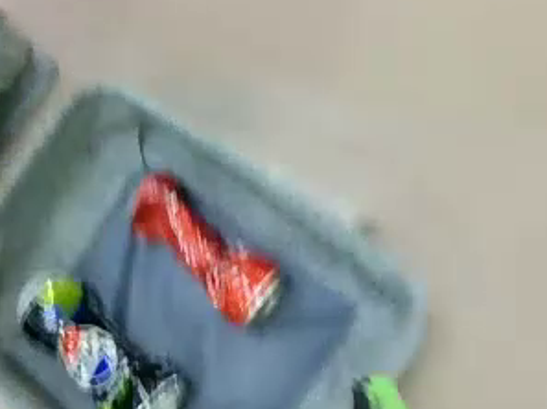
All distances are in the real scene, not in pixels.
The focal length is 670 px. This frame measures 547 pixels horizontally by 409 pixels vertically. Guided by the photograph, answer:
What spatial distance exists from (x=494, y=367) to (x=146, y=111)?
307mm

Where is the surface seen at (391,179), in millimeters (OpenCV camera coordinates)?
(88, -18, 491)

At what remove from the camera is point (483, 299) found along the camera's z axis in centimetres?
46.0

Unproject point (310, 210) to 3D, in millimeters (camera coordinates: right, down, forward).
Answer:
(23, 4, 411)

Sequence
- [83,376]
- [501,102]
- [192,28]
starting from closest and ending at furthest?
1. [83,376]
2. [501,102]
3. [192,28]

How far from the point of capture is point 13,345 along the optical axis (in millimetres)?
488

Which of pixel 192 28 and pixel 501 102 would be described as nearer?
pixel 501 102

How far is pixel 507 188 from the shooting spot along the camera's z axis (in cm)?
47.6

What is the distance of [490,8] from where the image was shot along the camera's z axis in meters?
0.512

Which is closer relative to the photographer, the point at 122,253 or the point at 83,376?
the point at 83,376

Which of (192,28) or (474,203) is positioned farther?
(192,28)

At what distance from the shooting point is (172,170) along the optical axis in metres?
0.508

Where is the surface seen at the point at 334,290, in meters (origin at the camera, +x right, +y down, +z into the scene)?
(0.044, 0.060, 0.467)

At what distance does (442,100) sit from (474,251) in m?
0.118

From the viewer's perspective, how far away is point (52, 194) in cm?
49.2

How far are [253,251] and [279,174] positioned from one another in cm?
6.3

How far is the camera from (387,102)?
50.6cm

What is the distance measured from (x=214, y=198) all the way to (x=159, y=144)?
6.2 centimetres

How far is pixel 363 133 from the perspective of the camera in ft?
1.649

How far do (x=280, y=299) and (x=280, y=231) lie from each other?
0.049 meters

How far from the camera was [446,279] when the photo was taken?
0.468 m

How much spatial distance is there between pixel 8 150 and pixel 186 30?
0.188m

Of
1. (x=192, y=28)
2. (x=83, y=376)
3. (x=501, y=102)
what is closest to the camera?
(x=83, y=376)
